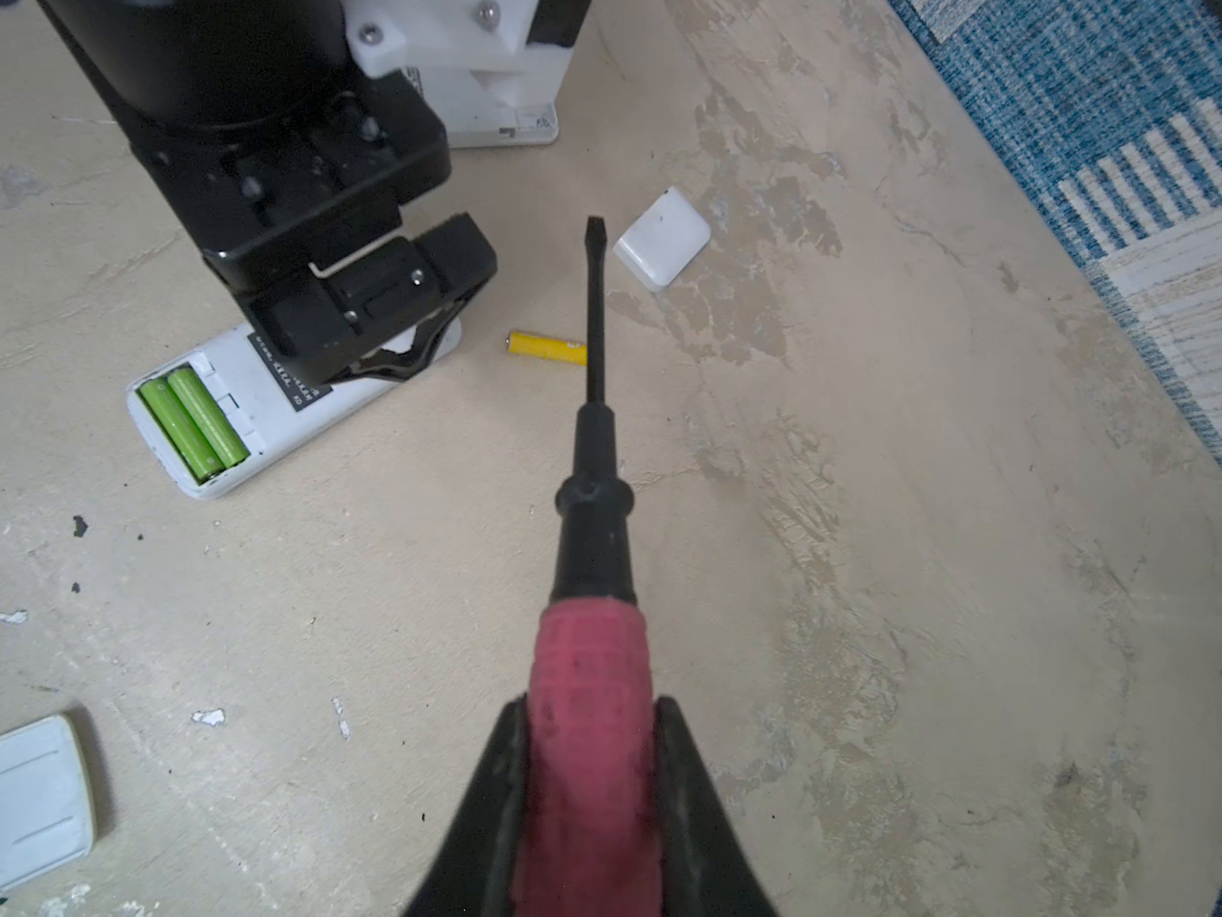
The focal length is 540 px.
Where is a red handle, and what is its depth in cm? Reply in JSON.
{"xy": [591, 849], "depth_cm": 7.0}
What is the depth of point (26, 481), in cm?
21.4
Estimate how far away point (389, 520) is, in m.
0.25
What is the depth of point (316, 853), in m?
0.22
